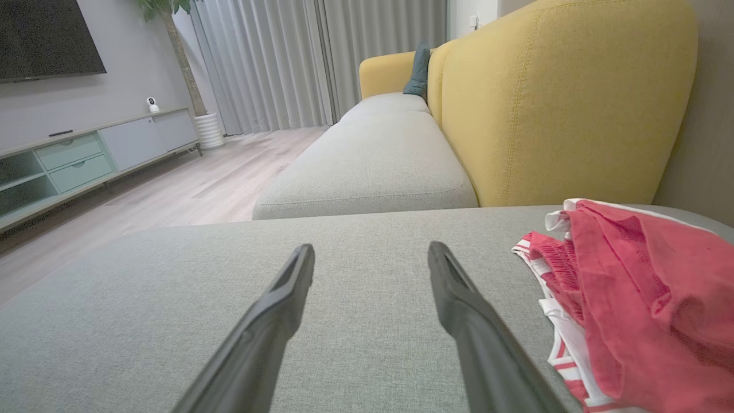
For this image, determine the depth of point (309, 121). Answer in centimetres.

375.3 cm

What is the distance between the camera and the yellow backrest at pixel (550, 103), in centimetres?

46.0 cm

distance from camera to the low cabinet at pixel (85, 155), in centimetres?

186.0 cm

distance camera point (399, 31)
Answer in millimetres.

3172 mm

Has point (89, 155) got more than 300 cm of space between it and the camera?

No

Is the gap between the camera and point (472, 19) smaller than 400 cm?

Yes

